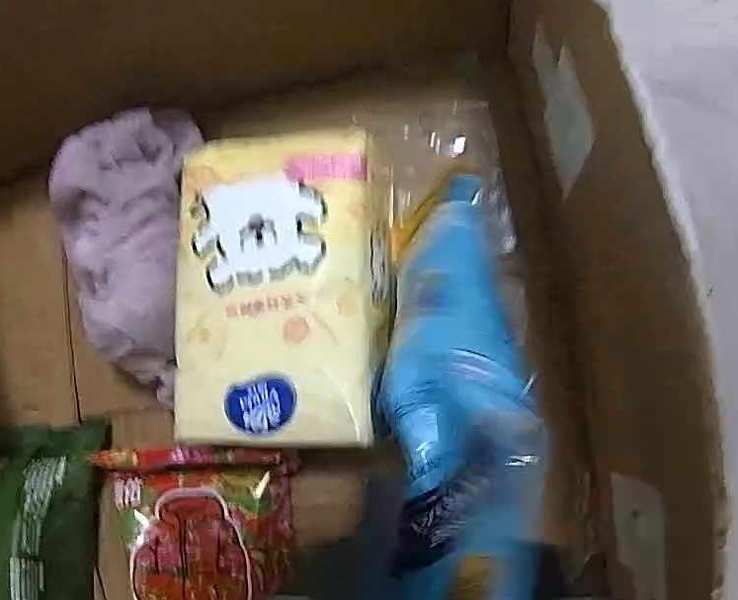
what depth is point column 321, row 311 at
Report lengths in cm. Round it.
17 centimeters

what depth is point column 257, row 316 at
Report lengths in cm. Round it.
17 centimeters

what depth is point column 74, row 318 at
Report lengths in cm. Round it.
24 centimeters

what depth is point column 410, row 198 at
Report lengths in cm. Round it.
21 centimeters

